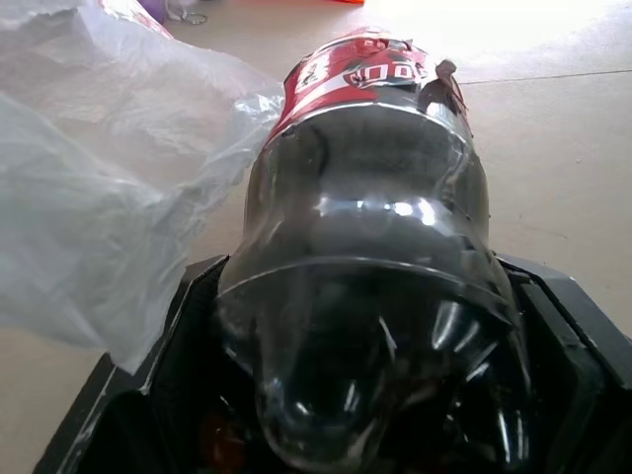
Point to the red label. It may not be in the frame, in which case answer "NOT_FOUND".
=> 331,81
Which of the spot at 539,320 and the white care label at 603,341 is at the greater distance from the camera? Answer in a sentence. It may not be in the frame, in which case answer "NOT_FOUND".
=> NOT_FOUND
